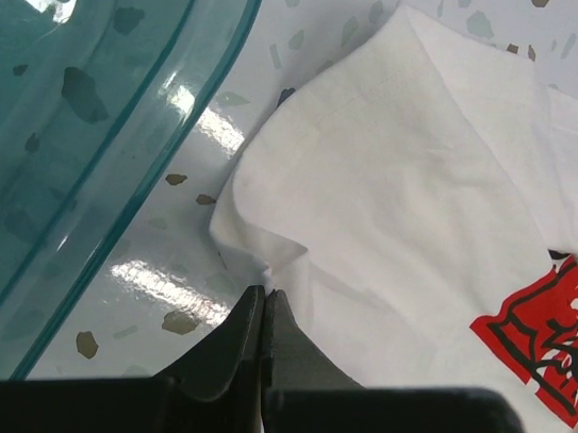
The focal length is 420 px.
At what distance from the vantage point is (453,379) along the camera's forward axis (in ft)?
1.00

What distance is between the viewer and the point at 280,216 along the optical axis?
197 millimetres

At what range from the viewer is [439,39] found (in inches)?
8.37

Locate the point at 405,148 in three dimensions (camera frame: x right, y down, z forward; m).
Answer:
(0.056, -0.033, 0.199)

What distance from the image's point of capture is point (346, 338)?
0.23 metres

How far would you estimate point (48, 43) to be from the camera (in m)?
0.15

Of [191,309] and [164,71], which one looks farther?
[191,309]

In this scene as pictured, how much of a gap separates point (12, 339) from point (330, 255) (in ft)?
0.48

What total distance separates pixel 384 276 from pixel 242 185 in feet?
0.33

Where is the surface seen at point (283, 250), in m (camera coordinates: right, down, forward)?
(-0.002, 0.015, 0.178)

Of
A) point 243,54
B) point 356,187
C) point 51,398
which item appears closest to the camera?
point 51,398

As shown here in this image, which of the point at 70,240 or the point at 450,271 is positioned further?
the point at 450,271

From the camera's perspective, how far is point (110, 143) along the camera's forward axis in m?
0.16

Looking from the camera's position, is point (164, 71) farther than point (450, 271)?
No

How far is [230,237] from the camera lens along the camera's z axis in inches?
7.01

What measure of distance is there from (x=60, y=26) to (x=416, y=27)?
0.16 metres

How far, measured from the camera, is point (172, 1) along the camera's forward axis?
0.530 ft

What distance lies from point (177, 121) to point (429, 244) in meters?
0.15

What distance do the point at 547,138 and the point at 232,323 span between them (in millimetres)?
247

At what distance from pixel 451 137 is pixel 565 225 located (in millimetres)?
139

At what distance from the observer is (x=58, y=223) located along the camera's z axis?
0.16 m

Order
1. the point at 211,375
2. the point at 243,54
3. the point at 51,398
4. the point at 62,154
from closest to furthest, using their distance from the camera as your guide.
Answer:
the point at 51,398 → the point at 211,375 → the point at 62,154 → the point at 243,54

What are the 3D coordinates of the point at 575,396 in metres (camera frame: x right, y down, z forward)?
(0.265, 0.167, 0.376)
